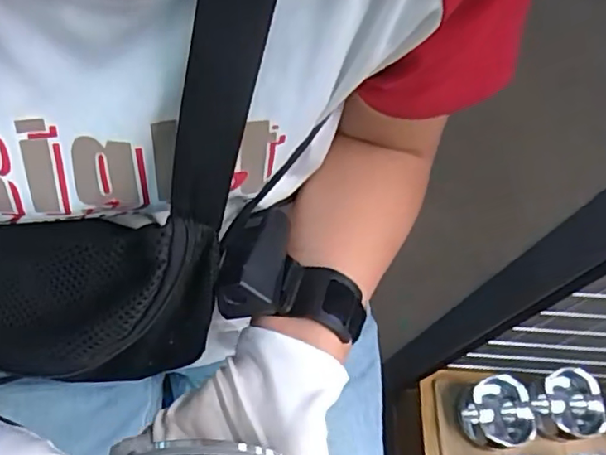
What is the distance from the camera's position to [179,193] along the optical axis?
0.867 feet

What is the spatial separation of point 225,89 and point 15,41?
87 mm

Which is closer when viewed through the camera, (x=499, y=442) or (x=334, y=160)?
(x=334, y=160)

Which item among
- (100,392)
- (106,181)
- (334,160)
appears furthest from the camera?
(100,392)

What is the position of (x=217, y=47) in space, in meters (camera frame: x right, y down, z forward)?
(-0.034, -0.070, 0.227)

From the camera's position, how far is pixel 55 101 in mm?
247

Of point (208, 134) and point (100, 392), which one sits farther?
point (100, 392)

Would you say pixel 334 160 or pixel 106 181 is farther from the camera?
pixel 334 160

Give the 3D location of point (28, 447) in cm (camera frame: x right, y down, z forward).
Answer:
(-11.9, 9.6, 23.6)

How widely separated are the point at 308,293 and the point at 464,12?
0.546 ft

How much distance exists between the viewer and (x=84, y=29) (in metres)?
0.23

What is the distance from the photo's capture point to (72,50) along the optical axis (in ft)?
0.76

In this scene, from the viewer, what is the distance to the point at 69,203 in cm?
27.9

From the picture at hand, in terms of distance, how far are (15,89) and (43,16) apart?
3.8 centimetres

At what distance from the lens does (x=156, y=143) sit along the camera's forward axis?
26.3 centimetres

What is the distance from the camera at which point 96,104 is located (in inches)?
9.85

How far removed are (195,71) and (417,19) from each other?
91mm

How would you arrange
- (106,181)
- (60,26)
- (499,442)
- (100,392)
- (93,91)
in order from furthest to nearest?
1. (499,442)
2. (100,392)
3. (106,181)
4. (93,91)
5. (60,26)

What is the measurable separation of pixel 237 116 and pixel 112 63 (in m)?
0.06

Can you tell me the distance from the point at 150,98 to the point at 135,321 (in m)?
0.11

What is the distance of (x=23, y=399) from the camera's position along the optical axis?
1.392ft

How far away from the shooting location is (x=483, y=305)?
612 millimetres

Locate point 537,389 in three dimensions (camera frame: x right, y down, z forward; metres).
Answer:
(0.294, 0.208, 0.792)
